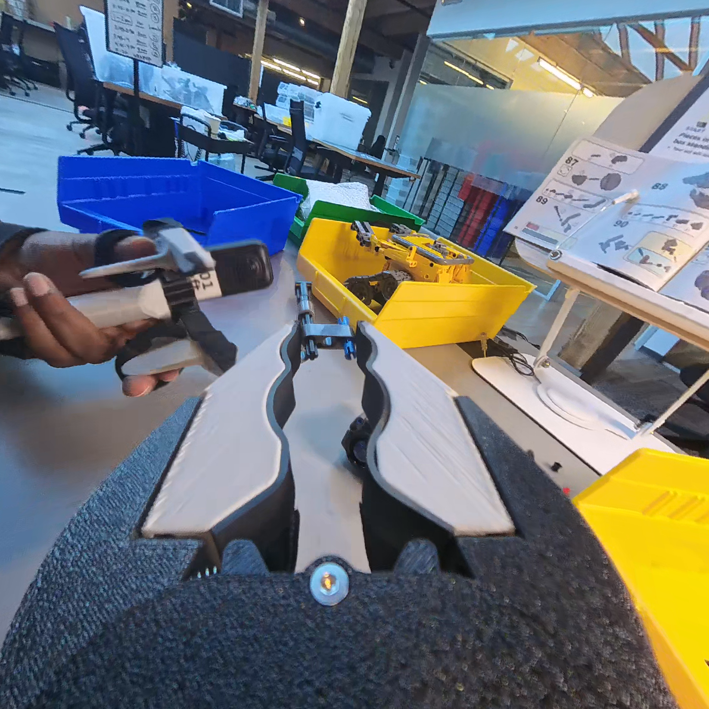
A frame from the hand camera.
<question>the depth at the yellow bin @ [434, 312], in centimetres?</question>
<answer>44.7 cm</answer>
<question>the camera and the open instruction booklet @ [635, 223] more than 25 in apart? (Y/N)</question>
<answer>N</answer>
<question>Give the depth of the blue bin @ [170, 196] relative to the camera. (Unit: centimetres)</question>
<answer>58.0 cm</answer>
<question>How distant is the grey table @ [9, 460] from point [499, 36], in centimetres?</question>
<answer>617.9 cm</answer>
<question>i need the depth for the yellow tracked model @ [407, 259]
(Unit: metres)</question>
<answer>0.458 m</answer>
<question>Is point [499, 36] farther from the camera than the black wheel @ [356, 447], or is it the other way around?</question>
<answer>point [499, 36]</answer>
